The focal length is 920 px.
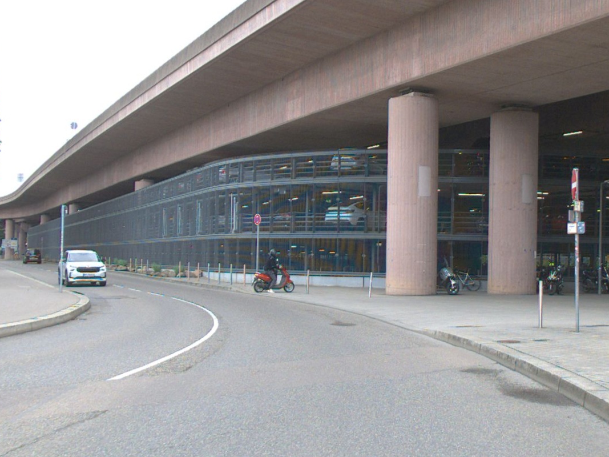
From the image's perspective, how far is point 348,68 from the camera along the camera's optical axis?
131 ft

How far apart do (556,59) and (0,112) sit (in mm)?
57040

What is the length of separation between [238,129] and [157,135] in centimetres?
1745

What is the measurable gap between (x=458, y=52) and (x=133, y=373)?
22753mm

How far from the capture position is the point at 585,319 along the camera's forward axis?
20875 millimetres

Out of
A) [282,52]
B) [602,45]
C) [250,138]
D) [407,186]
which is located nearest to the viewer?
[602,45]

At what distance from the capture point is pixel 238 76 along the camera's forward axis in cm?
4755

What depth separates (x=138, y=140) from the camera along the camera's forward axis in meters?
73.9

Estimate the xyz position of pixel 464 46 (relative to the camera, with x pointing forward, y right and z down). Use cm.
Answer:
(3144, 549, -595)

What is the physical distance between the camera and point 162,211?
66426 mm

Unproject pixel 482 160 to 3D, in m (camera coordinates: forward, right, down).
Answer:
(43.42, 8.43, -3.09)

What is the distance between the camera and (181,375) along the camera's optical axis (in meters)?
11.5

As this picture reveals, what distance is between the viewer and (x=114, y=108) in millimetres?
68420

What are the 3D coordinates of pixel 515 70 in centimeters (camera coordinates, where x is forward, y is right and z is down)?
(3167, 730, -522)

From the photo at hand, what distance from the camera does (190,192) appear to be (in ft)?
191

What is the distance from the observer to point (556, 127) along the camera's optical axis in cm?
5033

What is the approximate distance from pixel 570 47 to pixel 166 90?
29.8m

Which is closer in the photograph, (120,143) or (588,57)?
(588,57)

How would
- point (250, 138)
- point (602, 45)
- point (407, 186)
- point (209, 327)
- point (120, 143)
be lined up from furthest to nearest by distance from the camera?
point (120, 143) → point (250, 138) → point (407, 186) → point (602, 45) → point (209, 327)

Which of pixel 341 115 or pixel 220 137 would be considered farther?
pixel 220 137

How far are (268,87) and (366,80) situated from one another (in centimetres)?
1185

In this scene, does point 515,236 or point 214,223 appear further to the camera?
point 214,223

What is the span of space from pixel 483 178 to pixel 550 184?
320 cm
